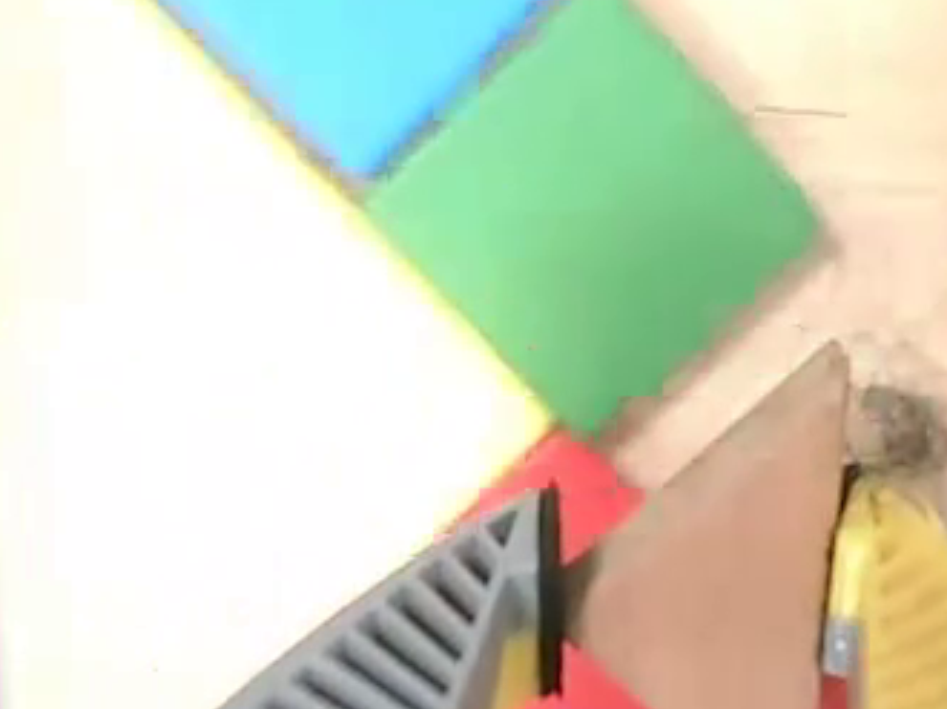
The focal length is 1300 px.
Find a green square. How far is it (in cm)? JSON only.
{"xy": [592, 233], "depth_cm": 13.7}
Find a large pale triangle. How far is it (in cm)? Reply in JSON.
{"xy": [179, 409], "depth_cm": 13.6}
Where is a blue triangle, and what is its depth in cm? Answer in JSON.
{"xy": [345, 21], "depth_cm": 13.2}
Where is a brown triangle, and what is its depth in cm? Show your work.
Pixel: (721, 609)
Endpoints: (580, 565), (822, 592)
Size in pixels = sqrt((822 - 580)**2 + (592 - 565)**2) = 244 px
Physical size ~ 2.2 cm
Depth = focal length * physical size / size in pixels = 1300 * 2.2 / 244 = 11.7 cm
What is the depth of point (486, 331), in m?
0.138
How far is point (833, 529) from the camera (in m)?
0.120
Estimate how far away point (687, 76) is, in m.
0.135
